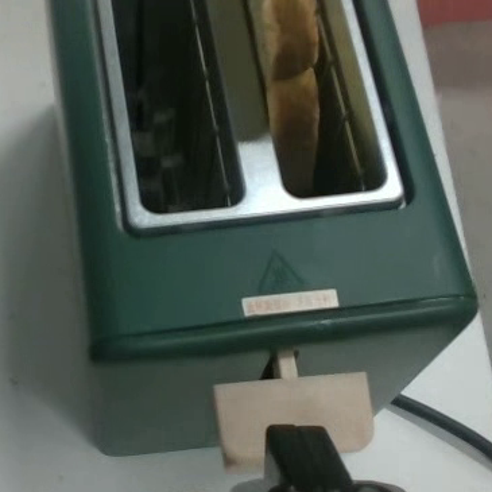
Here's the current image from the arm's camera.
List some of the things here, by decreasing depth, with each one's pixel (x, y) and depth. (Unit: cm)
green toaster: [200, 264]; 26.7 cm
bread slice: [286, 33]; 26.0 cm

